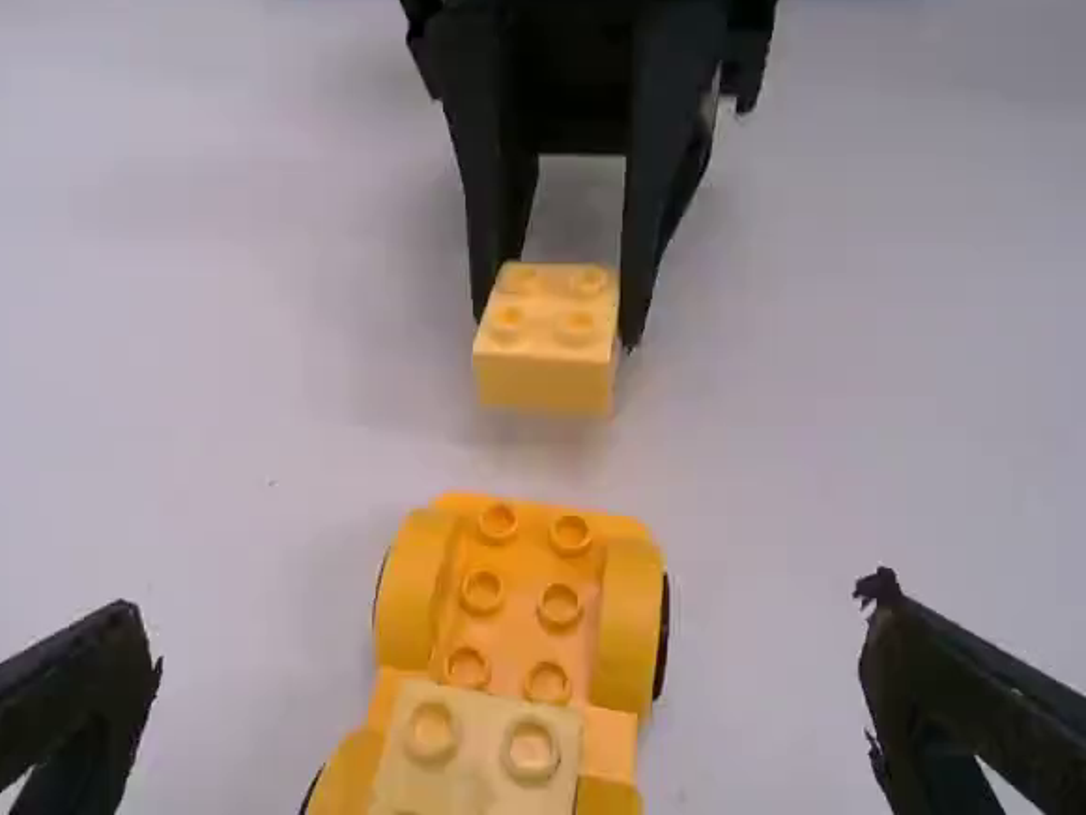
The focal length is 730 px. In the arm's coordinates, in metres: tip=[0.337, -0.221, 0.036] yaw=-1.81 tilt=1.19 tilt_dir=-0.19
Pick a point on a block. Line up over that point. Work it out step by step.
Block: at (544, 352)
Spot straight below the gripper: (532, 720)
Gap right in the picture ≈ 0.005 m
Gap up in the picture ≈ 0.076 m
Picture right, in the arm's axes = (cos(yaw), sin(yaw)) = (cos(-1.81), sin(-1.81)) = (-0.237, -0.972)
Picture up, in the arm's axes = (-sin(yaw), cos(yaw)) = (0.972, -0.237)
Move = gap right × picture right + gap up × picture up = 0.005 × (-0.237, -0.972) + 0.076 × (0.972, -0.237) = (0.073, -0.023) m
New position = tip + move = (0.337, -0.221) + (0.073, -0.023) = (0.410, -0.244) m
Length of the move = √(0.073² + (-0.023)²) = 0.077 m
Lined up already (within 0.02 m)? 0.077 ≥ 0.02, so no
